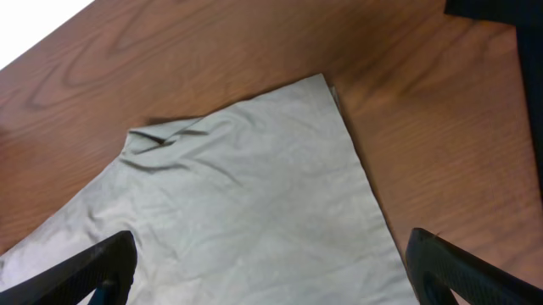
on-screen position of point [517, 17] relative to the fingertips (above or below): above
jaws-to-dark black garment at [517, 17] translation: right by 9 in, then up by 3 in, then forward by 8 in
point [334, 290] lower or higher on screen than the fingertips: lower
